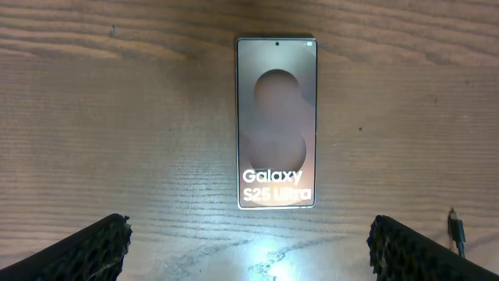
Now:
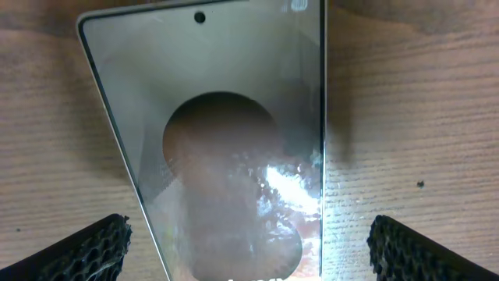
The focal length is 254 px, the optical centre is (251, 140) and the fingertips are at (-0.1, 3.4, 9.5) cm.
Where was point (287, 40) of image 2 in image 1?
[305, 54]
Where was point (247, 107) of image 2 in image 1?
[288, 76]
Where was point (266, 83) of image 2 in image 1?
[296, 68]
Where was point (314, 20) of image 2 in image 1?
[314, 49]
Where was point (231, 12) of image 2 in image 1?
[287, 43]
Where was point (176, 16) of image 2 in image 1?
[269, 42]
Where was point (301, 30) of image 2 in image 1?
[310, 52]
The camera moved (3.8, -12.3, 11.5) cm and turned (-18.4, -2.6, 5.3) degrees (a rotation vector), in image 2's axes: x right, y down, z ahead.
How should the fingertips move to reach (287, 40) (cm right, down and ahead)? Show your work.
Same point in image 1: (305, 54)
Lens distortion: small
Corrected for the turn = (305, 54) rotated by (18.4, 2.6, -5.3) degrees = (315, -61)
Shift in y = -61 − 40 = -101 px
Pixels from centre = -61 − 140 = -201 px
Depth = (focal length × move down − pixels from centre × move ahead) / shift = (254 × (-12.3) − (-201) × 11.5) / (-101) = (-3124.2 − (-2311.5)) / (-101) = -812.7 / (-101) = 8.0 cm
Right of the camera = (x − centre x) × depth / focal length = (287 − 251) × 8.0 / 254 = 1.1 cm
Down from the camera = (y − centre y) × depth / focal length = (40 − 140) × 8.0 / 254 = -3.1 cm
Offset = (right, down, depth) − fingertips = (1.1, -3.1, 8.0) − (-0.1, 3.4, 9.5) = (1.2, -6.5, -1.5) cm
Between the fingers? no
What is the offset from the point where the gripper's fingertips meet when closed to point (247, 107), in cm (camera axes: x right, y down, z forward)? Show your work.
Same point in image 1: (288, 76)
Lens distortion: small
Corrected for the turn = (288, 76) rotated by (18.4, 2.6, -5.3) degrees = (295, -27)
Shift in y = -27 − 107 = -134 px
Pixels from centre = -27 − 140 = -167 px
Depth = (focal length × move down − pixels from centre × move ahead) / shift = (254 × (-12.3) − (-167) × 11.5) / (-134) = (-3124.2 − (-1920.5)) / (-134) = -1203.7 / (-134) = 9.0 cm
Right of the camera = (x − centre x) × depth / focal length = (247 − 251) × 9.0 / 254 = -0.1 cm
Down from the camera = (y − centre y) × depth / focal length = (107 − 140) × 9.0 / 254 = -1.2 cm
Offset = (right, down, depth) − fingertips = (-0.1, -1.2, 9.0) − (-0.1, 3.4, 9.5) = (0.0, -4.6, -0.5) cm
Between the fingers? no
